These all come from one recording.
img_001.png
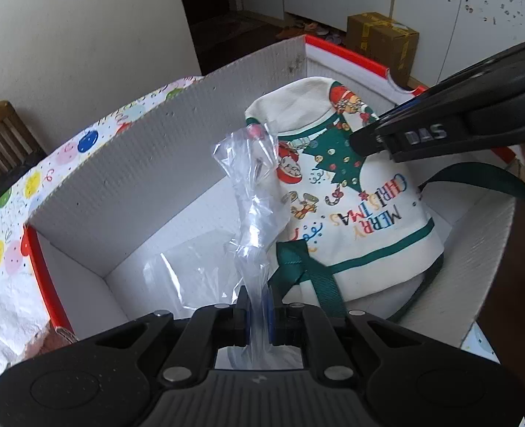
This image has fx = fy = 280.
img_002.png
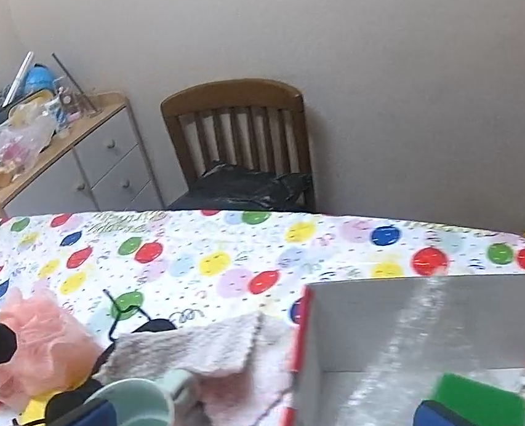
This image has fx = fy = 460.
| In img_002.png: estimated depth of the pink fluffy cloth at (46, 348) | 40.2 cm |
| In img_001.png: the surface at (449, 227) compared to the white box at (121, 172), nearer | The white box at (121, 172) |
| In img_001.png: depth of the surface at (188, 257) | 22.1 cm |
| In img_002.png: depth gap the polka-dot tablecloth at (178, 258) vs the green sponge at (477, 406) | 34.8 cm |
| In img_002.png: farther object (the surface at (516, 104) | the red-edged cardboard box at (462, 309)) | The surface at (516, 104) |
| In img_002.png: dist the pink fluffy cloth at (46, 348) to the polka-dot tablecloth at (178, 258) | 23.0 cm |
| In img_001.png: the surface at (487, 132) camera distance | 7.8 cm |
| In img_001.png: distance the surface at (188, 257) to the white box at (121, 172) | 8.8 cm |
